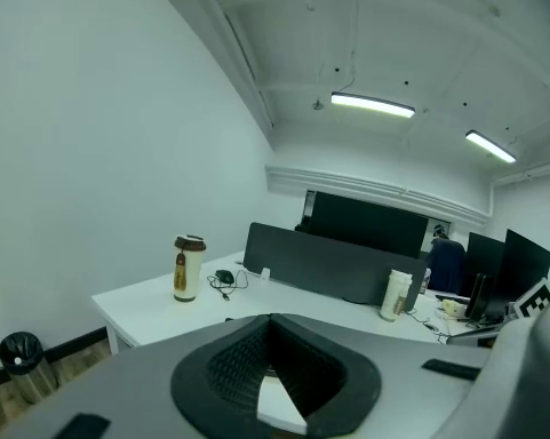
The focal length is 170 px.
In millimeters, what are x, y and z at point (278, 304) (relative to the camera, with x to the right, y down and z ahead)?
(14, 299, 565)

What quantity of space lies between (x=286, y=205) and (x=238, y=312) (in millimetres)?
3297

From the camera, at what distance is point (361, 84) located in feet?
7.378

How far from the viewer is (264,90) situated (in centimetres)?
284.5

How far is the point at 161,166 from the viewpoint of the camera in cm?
109.5

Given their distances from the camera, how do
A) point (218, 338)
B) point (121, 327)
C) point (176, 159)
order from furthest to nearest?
1. point (176, 159)
2. point (121, 327)
3. point (218, 338)

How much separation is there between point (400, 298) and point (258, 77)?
360.3cm

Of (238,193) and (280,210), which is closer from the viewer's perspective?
(238,193)

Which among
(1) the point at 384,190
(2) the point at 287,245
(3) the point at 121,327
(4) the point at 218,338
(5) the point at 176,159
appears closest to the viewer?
(4) the point at 218,338

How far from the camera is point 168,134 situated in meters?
1.097

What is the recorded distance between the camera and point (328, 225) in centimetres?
85.2

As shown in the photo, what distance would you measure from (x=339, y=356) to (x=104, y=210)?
119.0cm

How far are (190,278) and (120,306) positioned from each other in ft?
0.661

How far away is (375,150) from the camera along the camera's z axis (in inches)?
128.32

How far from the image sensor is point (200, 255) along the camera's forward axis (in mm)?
451

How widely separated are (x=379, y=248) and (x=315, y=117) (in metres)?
3.552

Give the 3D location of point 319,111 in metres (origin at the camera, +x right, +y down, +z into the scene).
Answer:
(0.921, -2.207, 3.211)

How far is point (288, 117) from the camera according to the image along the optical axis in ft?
11.982

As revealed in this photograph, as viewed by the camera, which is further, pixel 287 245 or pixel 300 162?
pixel 300 162

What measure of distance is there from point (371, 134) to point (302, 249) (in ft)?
12.280

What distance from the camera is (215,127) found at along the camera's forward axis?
5.411ft

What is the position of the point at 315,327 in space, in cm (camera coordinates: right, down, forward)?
(2.3, 6.0, 8.5)

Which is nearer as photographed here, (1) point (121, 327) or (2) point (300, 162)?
(1) point (121, 327)
